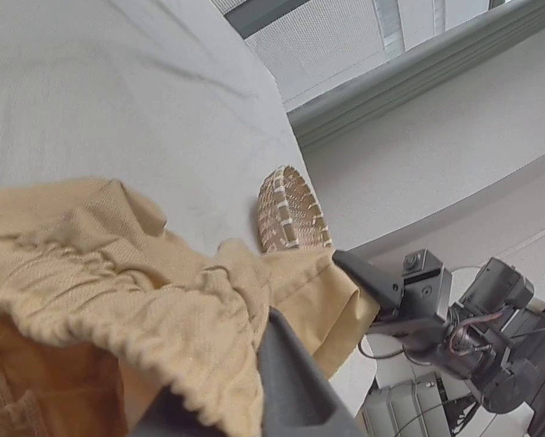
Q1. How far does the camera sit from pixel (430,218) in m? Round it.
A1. Roughly 1.9 m.

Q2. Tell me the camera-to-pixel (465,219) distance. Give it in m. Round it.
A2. Roughly 2.3 m.

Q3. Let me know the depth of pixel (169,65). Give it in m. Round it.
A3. Roughly 0.5 m.

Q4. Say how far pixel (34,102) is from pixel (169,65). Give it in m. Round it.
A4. Roughly 0.3 m.

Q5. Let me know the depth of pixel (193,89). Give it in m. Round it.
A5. Roughly 0.5 m.

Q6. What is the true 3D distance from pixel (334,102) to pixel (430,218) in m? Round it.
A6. Roughly 1.0 m.

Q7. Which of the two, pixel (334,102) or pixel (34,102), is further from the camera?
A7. Pixel (334,102).

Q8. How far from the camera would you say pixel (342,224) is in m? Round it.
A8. Roughly 2.0 m.

